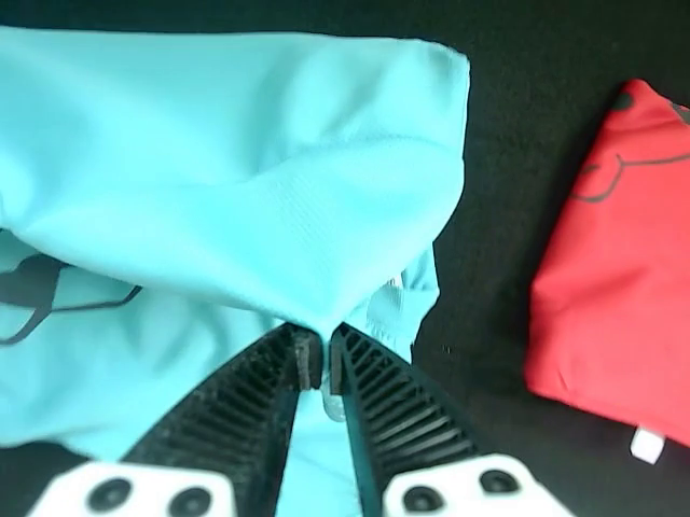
Prompt: whether the surface at (x=591, y=484) is farther from the viewer than the surface at (x=601, y=279)
Response: Yes.

Prompt: At what distance from the camera does the surface at (x=473, y=310) appear? [centimetres] Number only.
Response: 23.5

Prompt: Calculate the distance from the surface at (x=99, y=30) to the surface at (x=473, y=310). [centimetres] Number only.
Response: 21.0

Prompt: Along the viewing direction, how far away is the surface at (x=251, y=26)? [centimetres] Number only.
Response: 21.1

Prompt: What distance is the surface at (x=99, y=30) from the camera at? [centimetres] Number only.
Response: 21.2

